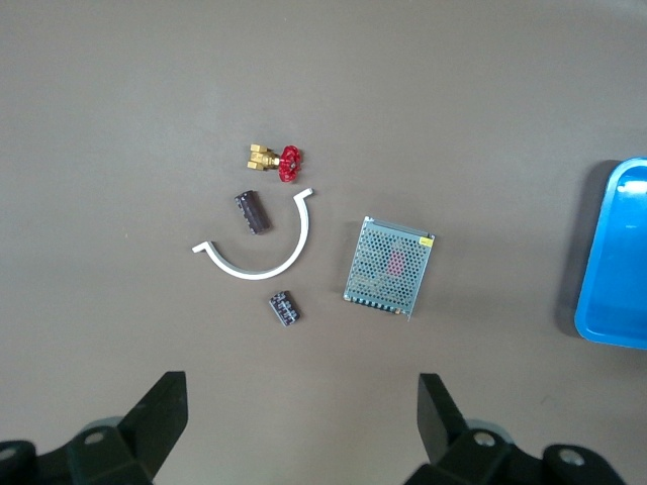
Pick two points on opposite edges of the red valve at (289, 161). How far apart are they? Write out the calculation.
Real size: about 4.8 cm
Opposite edges: (287, 180), (292, 145)
Size in pixels = sqrt((292 - 287)^2 + (180 - 145)^2) = 35 px
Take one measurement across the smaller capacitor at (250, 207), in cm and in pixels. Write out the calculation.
Real size: about 6.1 cm
Opposite edges: (243, 192), (262, 230)
Size in pixels = sqrt((262 - 243)^2 + (230 - 192)^2) = 42 px
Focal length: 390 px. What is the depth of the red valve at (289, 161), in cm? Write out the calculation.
Depth = focal length * real size / size in pixels = 390 * 4.8 / 35 = 53.5 cm
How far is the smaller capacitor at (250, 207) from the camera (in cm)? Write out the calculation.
Depth = focal length * real size / size in pixels = 390 * 6.1 / 42 = 56.6 cm
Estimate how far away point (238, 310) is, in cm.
61.7
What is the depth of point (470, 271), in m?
0.587
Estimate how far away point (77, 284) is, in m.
0.625
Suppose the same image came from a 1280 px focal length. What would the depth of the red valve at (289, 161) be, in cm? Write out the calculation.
Depth = focal length * real size / size in pixels = 1280 * 4.8 / 35 = 175.5 cm
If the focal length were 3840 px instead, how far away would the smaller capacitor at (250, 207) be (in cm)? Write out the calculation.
Depth = focal length * real size / size in pixels = 3840 * 6.1 / 42 = 557.7 cm
